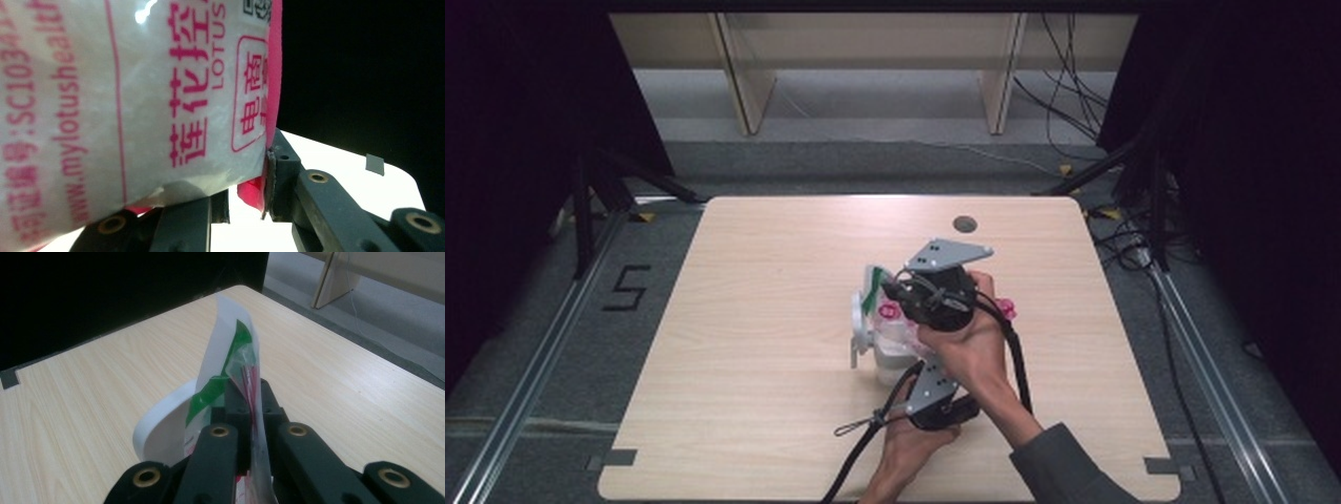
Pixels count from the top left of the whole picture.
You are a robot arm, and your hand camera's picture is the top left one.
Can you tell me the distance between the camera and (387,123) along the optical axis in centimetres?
36.7

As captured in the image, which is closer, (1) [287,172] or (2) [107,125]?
(2) [107,125]

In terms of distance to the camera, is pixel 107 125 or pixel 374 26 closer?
pixel 107 125

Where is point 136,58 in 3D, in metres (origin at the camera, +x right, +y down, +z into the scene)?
(-0.019, -0.015, 0.049)

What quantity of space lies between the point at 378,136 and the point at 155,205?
16.59 inches

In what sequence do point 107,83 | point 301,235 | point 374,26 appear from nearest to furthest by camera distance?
point 107,83
point 301,235
point 374,26

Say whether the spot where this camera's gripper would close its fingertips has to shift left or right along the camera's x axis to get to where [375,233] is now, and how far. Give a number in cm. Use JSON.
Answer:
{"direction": "right", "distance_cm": 2.6}

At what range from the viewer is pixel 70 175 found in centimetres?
4.9

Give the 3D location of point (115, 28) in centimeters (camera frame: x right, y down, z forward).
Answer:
(-2.1, -1.9, 4.5)

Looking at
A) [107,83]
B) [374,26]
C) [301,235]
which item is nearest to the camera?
[107,83]

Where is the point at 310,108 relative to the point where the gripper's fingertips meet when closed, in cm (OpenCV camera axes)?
(15.8, -4.1, 32.3)

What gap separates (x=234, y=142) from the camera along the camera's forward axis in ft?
0.232

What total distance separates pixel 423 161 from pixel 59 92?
470 mm

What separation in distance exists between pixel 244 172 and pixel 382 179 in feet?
0.865

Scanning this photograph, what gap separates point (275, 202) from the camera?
81 mm

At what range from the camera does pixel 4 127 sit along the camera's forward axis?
0.042m

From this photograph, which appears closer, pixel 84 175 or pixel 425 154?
pixel 84 175

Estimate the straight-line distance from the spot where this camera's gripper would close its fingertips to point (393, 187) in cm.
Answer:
23.7

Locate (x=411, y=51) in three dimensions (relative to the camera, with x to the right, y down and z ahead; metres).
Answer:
(0.269, -0.106, 0.322)

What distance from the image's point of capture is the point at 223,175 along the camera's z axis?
0.072 meters

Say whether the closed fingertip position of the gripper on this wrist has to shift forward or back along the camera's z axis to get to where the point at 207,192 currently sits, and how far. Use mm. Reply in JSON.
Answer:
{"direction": "back", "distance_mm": 45}

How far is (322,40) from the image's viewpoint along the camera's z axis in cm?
38.1

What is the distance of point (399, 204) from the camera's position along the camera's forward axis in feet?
0.754

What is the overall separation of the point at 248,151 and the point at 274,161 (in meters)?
0.010

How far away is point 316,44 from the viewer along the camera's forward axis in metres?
0.390

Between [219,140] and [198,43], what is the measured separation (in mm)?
28

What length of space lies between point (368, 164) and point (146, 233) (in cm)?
31.1
